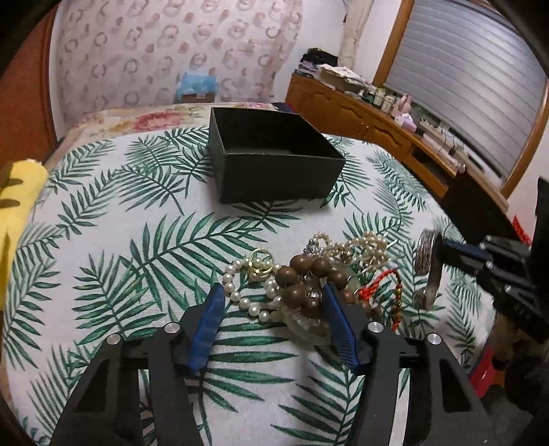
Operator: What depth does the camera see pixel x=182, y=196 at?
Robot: 195 mm.
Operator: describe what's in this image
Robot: A gripper reaches over a table with a leaf-print cloth holding a pile of beaded jewelry and an open black box, with another robot arm at the right and a wooden cabinet in the background.
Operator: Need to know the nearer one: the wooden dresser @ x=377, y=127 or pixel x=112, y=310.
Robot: Pixel x=112, y=310.
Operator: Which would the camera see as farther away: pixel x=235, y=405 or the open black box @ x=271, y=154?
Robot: The open black box @ x=271, y=154.
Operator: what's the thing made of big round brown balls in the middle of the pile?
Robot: It's a piece of jewelry made of brown beads, like a necklace or bracelet.
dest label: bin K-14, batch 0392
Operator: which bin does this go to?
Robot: It goes to bin K-14.
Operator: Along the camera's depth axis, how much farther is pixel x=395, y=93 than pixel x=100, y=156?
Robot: 1160 mm.
